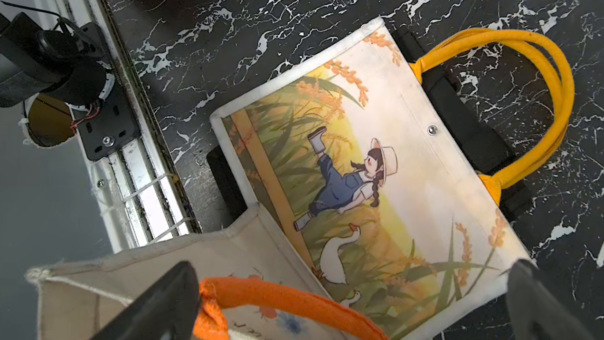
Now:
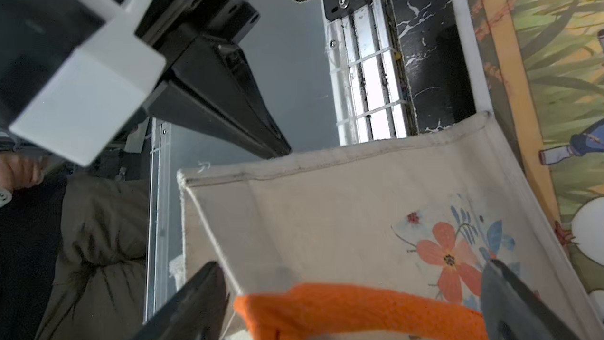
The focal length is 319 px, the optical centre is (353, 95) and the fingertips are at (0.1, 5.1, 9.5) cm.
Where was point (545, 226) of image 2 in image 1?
[308, 272]
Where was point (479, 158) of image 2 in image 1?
[258, 239]
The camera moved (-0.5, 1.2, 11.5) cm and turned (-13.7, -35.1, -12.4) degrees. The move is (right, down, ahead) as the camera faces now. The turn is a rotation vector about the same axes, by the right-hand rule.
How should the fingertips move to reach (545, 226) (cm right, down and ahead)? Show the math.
Match in image 1: (308, 272)
Lens distortion: small
Without the rotation = (308, 272) rotated by (13.7, 35.1, 12.4) degrees = (479, 198)
Parallax in x = 479 - 545 = -66 px
Pixels from centre = 479 - 353 = 126 px
Depth = (focal length × move right - pixels from centre × move ahead) / parallax = (319 × (-0.5) - 126 × 11.5) / (-66) = (-159.5 - 1449) / (-66) = -1608.5 / (-66) = 24.4 cm
Right of the camera ≈ 14.8 cm
Down from the camera ≈ 9.4 cm
Offset = (right, down, depth) - fingertips = (14.8, 9.4, 24.4) - (0.1, 5.1, 9.5) = (14.7, 4.3, 14.9) cm
Between the fingers? no
